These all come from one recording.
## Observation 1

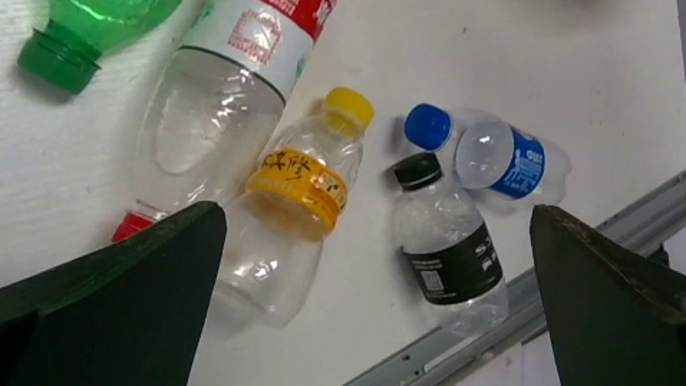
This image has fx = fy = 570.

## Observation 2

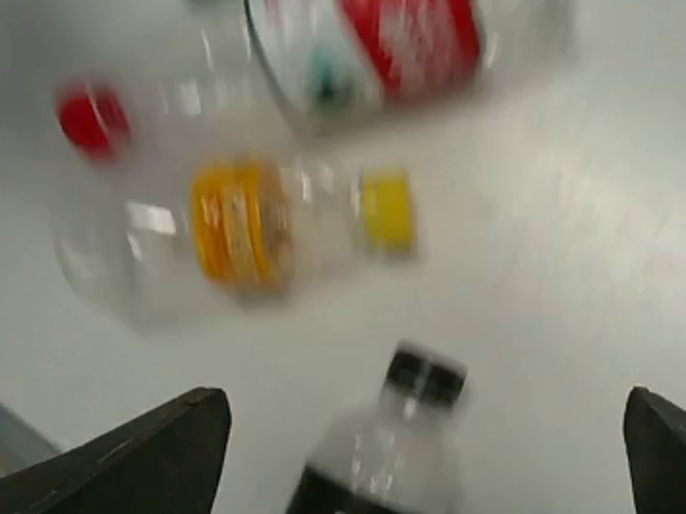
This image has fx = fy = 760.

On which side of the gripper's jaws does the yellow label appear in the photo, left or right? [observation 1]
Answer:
left
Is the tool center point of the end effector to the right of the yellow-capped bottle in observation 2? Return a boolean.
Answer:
True
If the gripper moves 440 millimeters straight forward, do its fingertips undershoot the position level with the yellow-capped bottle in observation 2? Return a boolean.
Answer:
False
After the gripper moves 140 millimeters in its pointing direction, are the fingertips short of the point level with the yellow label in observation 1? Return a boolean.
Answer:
False
